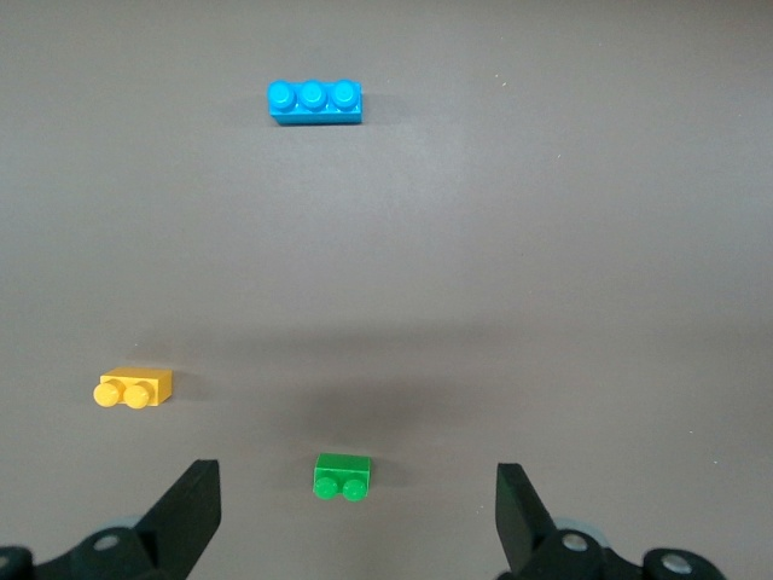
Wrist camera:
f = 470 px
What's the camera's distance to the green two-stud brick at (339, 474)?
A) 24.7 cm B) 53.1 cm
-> B)
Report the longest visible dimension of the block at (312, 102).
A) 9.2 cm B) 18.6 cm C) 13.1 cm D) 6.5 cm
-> A)
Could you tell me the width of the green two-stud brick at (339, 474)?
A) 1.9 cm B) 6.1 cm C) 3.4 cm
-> B)
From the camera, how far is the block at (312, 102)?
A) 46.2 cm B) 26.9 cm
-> A)
